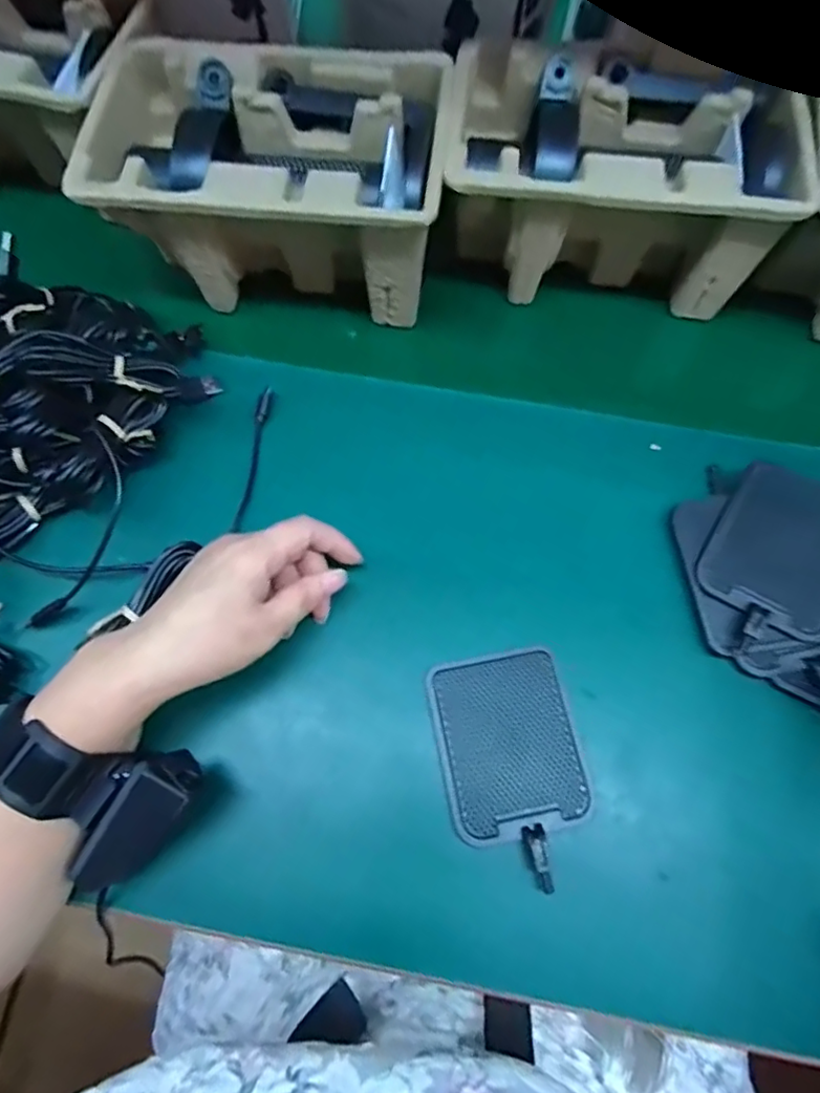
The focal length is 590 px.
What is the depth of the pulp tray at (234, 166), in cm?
41.3
